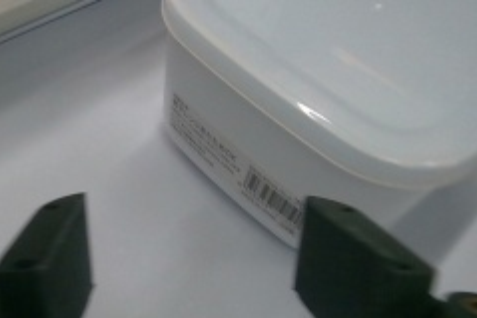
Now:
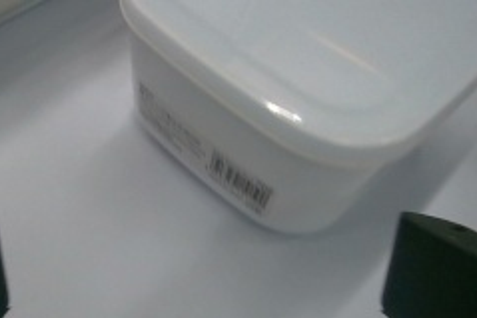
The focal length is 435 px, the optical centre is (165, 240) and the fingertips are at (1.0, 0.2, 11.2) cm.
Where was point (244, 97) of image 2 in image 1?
[290, 107]
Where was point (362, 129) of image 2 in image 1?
[415, 150]
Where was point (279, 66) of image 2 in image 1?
[324, 78]
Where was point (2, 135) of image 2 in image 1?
[26, 140]
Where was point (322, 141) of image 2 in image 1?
[372, 158]
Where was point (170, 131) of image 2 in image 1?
[203, 145]
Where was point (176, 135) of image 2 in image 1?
[209, 149]
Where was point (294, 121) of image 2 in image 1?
[343, 135]
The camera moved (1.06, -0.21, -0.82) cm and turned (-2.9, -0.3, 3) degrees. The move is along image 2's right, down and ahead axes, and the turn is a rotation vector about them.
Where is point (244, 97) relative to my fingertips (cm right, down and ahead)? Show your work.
Same point in image 1: (290, 107)
Lens distortion: small
Corrected for the turn = (290, 107) rotated by (2.9, 0.3, -3) degrees = (287, 76)
Disparity in x = 287 - 244 = 43 px
Pixels from centre = 287 - 165 = 122 px
Depth = (focal length · move right - pixels from centre · move ahead) / disparity = (435 · 1.06 - 122 · (-0.82)) / 43 = (461.1 - (-100.04)) / 43 = 561.14 / 43 = 13.0 cm
Right of the camera = (x - centre x) · depth / focal length = (244 - 165) · 13.0 / 435 = 2.4 cm
Down from the camera = (y - centre y) · depth / focal length = (97 - 240) · 13.0 / 435 = -4.3 cm
From the fingertips = (right, down, depth) - fingertips = (2.4, -4.3, 13.0) - (1.0, 0.2, 11.2) = (1.4, -4.5, 1.8) cm
Is that point where the fingertips would close? no
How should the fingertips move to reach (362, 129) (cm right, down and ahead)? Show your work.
Same point in image 1: (415, 150)
Lens distortion: small
Corrected for the turn = (415, 150) rotated by (2.9, 0.3, -3) degrees = (416, 113)
Disparity in x = 416 - 362 = 54 px
Pixels from centre = 416 - 165 = 251 px
Depth = (focal length · move right - pixels from centre · move ahead) / disparity = (435 · 1.06 - 251 · (-0.82)) / 54 = (461.1 - (-205.82)) / 54 = 666.92 / 54 = 12.4 cm
Right of the camera = (x - centre x) · depth / focal length = (362 - 165) · 12.4 / 435 = 5.6 cm
Down from the camera = (y - centre y) · depth / focal length = (129 - 240) · 12.4 / 435 = -3.2 cm
From the fingertips = (right, down, depth) - fingertips = (5.6, -3.2, 12.4) - (1.0, 0.2, 11.2) = (4.6, -3.4, 1.2) cm
Is that point where the fingertips would close? no
